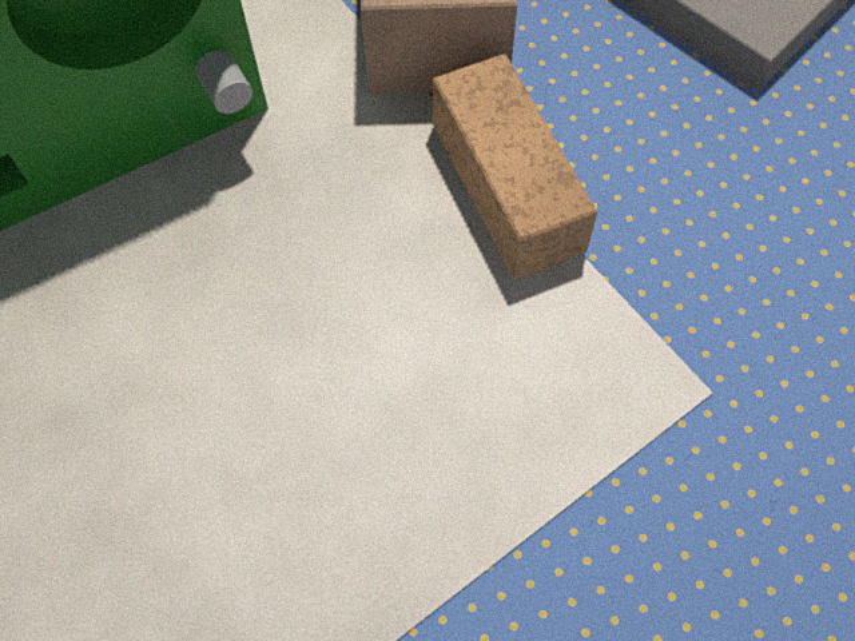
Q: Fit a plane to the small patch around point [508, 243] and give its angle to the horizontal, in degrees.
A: 90
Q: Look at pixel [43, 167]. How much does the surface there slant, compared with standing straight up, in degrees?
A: 0
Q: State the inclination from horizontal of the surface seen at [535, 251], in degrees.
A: 90
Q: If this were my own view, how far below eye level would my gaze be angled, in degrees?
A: 65
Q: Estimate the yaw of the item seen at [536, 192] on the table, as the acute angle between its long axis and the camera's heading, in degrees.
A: 22
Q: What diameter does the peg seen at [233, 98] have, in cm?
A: 1.2
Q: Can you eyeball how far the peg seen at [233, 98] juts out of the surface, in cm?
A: 1.4
